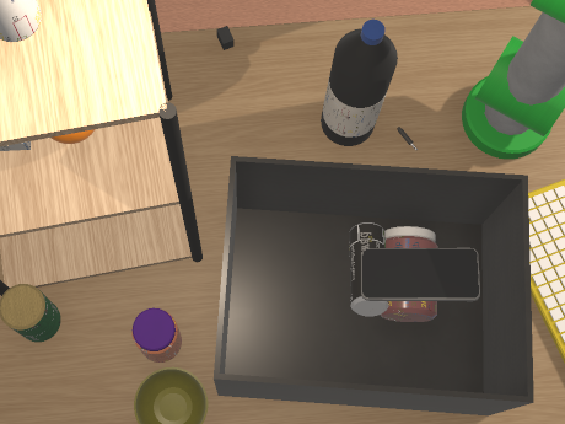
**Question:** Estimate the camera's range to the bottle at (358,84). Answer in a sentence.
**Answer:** I'd say 125 centimeters.

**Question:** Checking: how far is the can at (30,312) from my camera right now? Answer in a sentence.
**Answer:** It's roughly 125 centimeters from the lens.

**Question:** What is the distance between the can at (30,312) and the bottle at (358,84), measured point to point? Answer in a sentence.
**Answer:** It comes to 56 centimeters.

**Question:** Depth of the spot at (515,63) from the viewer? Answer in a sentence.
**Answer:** That's 127 centimeters.

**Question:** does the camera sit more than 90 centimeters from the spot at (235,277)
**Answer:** Yes.

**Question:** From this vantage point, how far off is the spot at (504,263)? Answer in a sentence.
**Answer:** I'd estimate 129 centimeters.

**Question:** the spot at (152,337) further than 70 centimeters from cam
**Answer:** Yes.

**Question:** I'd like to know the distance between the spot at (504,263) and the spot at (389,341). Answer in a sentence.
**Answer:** I'd say 21 centimeters.

